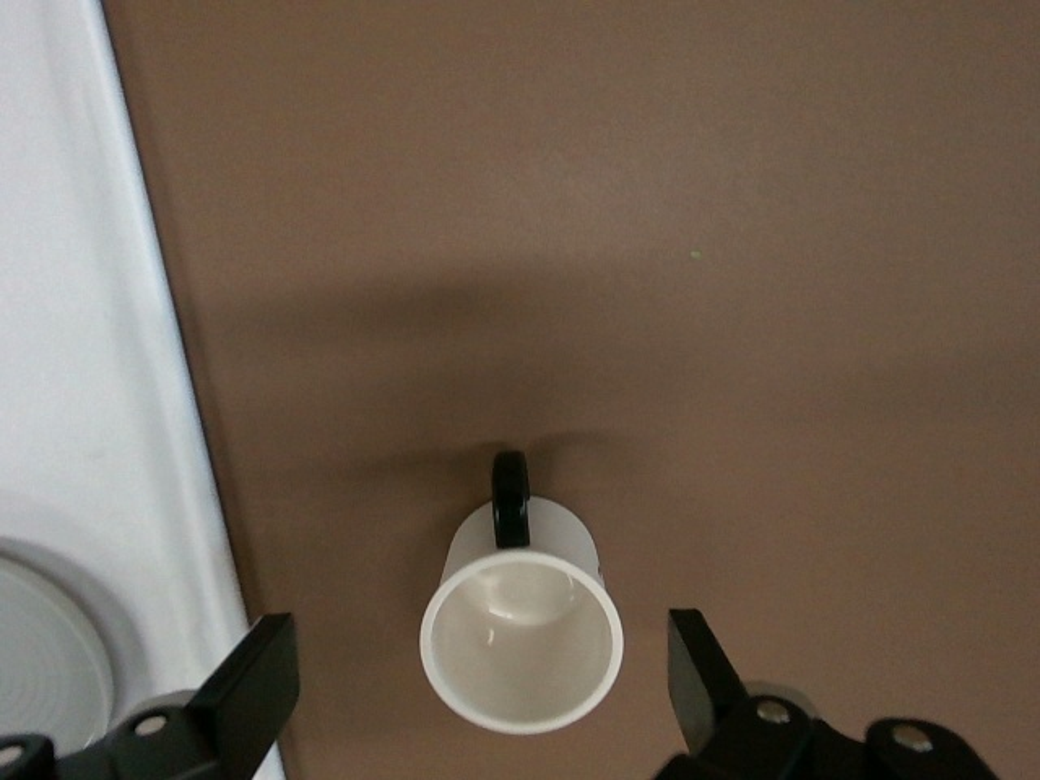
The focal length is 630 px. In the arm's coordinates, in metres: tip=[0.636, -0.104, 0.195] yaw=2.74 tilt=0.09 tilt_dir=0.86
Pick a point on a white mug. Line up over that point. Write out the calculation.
White mug: at (522, 642)
Going straight down, the gripper lands at: (510, 426)
Gap right in the picture ≈ 0.005 m
Gap up in the picture ≈ -0.128 m
Picture right, in the arm's axes = (cos(yaw), sin(yaw)) = (cos(2.74), sin(2.74)) = (-0.920, 0.391)
Picture up, in the arm's axes = (-sin(yaw), cos(yaw)) = (-0.391, -0.920)
Move = gap right * picture right + gap up * picture up = 0.005 * (-0.920, 0.391) + (-0.128) * (-0.391, -0.920) = (0.045, 0.120) m
New position = tip + move = (0.636, -0.104) + (0.045, 0.120) = (0.681, 0.016) m
Length of the move = sqrt(0.045^2 + 0.120^2) = 0.128 m
Already lined up (within 0.02 m)? 0.128 >= 0.02, so no
